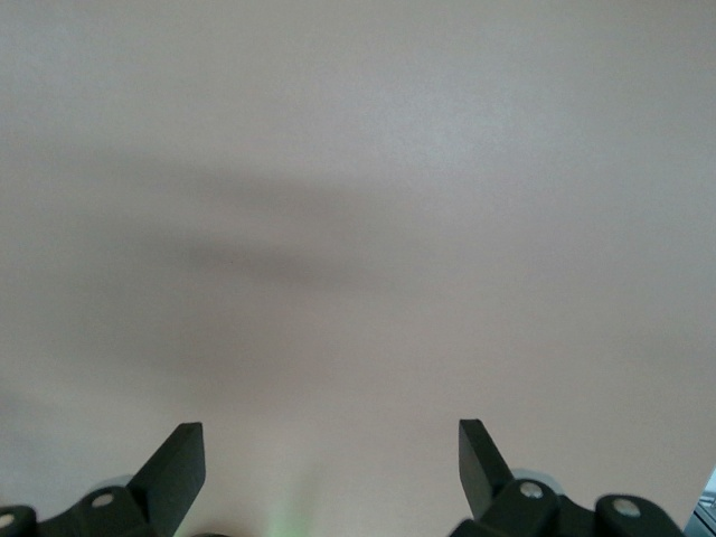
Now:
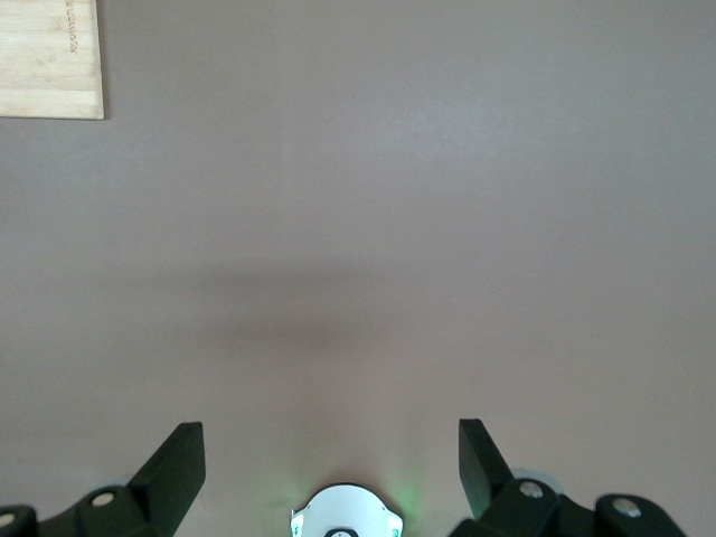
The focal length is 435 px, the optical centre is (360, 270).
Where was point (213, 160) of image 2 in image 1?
[109, 155]
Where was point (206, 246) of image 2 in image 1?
[89, 256]
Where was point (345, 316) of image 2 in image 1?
[245, 364]
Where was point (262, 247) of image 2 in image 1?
[158, 270]
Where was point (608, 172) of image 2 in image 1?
[571, 265]
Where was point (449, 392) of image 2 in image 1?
[349, 463]
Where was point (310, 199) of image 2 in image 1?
[223, 227]
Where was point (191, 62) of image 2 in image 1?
[95, 24]
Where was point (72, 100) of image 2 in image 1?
out of view
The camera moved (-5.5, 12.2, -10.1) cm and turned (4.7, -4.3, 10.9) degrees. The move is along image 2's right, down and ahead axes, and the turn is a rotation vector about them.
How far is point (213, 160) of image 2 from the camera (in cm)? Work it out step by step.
In image 1: (109, 155)
Lens distortion: small
Without the rotation = (109, 155) rotated by (-4.7, 4.3, -10.9) degrees = (141, 240)
Parallax in y = 240 - 160 = 80 px
Pixels from centre = 240 - 270 = -30 px
Depth = (focal length * move down - pixels from centre * move ahead) / parallax = (435 * 12.2 - (-30) * (-10.1)) / 80 = (5307 - 303) / 80 = 5004 / 80 = 62.5 cm
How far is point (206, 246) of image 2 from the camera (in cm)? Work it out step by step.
In image 1: (89, 256)
Lens distortion: small
Without the rotation = (89, 256) rotated by (-4.7, 4.3, -10.9) degrees = (136, 338)
Parallax in y = 338 - 246 = 92 px
Pixels from centre = 338 - 270 = 68 px
Depth = (focal length * move down - pixels from centre * move ahead) / parallax = (435 * 12.2 - 68 * (-10.1)) / 92 = (5307 - (-686.8)) / 92 = 5993.8 / 92 = 65.2 cm
